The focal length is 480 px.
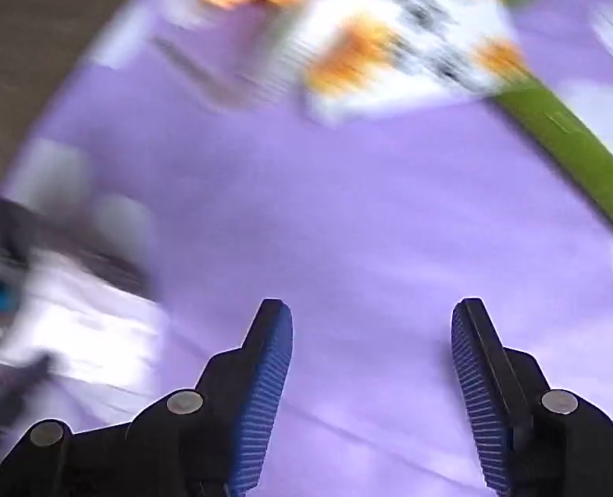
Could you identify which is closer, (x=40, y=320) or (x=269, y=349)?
(x=269, y=349)

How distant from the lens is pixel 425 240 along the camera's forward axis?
0.231 meters

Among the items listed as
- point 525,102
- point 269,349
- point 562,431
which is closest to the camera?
point 562,431

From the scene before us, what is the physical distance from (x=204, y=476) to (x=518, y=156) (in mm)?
221

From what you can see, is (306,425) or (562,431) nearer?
(562,431)

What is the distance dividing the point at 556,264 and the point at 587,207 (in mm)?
36

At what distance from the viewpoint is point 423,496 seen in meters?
0.194

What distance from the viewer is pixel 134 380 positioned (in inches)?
9.79

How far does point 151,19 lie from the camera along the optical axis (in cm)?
34.6

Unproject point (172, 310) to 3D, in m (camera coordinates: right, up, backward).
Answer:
(-0.073, -0.035, -0.256)

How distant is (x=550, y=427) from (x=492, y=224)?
0.168 m

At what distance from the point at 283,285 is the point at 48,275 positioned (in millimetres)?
116

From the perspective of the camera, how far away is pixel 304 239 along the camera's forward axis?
249mm

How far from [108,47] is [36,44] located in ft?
4.148

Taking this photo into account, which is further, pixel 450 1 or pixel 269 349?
pixel 450 1

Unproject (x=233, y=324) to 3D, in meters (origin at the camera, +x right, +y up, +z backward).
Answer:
(-0.038, -0.039, -0.245)

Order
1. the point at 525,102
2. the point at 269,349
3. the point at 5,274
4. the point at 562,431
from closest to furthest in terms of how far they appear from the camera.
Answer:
the point at 562,431, the point at 269,349, the point at 5,274, the point at 525,102

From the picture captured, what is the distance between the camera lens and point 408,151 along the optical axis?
0.816 ft

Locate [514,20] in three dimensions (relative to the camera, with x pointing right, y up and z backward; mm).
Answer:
(128, 142, -256)

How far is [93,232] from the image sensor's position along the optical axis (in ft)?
0.946

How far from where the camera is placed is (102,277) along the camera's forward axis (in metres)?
0.210

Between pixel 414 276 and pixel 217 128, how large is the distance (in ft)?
0.493

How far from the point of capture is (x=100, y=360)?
214 mm
